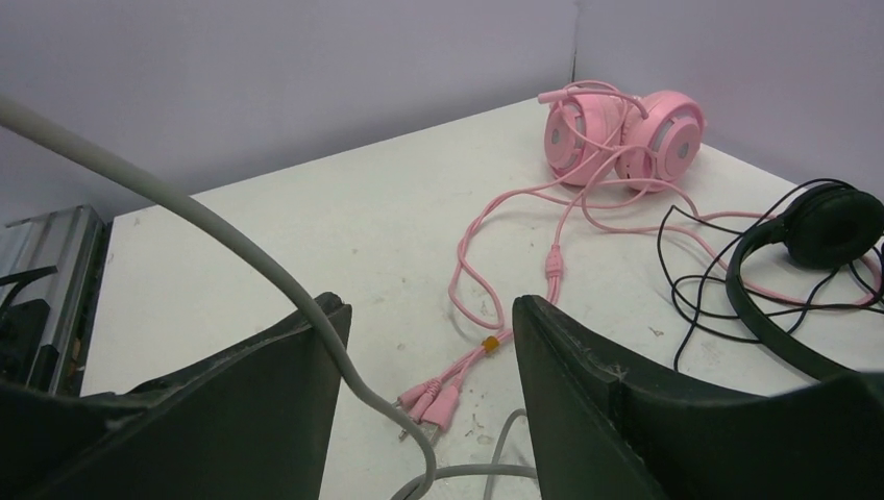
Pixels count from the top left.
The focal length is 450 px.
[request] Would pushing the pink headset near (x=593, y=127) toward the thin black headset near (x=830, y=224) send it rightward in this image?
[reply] Yes.
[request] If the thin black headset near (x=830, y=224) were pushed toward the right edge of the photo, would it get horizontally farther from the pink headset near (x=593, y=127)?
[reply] Yes.
